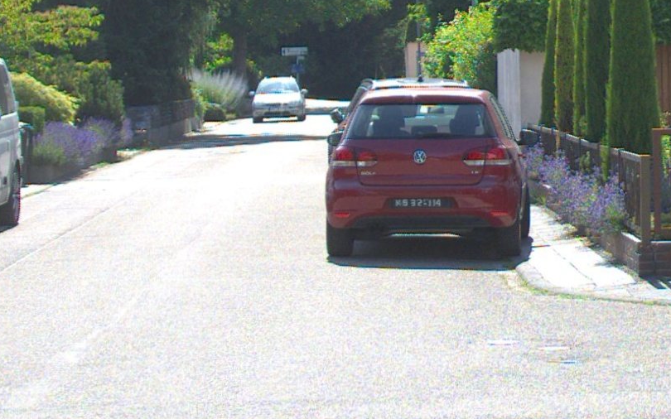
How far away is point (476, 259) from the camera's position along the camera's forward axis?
24.6 metres

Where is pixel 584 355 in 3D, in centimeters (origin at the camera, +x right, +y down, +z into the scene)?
(142, 83, 1615)

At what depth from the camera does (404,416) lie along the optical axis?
43.2 feet

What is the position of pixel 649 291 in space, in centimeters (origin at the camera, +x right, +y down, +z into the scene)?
(229, 60, 2065)

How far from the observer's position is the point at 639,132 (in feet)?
80.4

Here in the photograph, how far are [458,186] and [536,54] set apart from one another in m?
14.6

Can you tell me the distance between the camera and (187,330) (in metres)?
17.8

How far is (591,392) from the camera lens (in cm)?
1391

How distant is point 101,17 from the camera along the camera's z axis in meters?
57.0

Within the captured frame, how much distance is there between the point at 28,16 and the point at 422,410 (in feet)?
146

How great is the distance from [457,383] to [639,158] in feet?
33.1

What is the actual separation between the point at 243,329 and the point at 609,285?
445 centimetres

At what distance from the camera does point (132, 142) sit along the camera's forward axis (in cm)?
5441

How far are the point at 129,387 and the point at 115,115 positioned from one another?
39665 millimetres

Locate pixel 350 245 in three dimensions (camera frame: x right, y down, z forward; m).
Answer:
(0.14, 0.34, 26.45)

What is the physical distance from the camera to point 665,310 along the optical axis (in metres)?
19.2

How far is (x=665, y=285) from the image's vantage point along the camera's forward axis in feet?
68.9
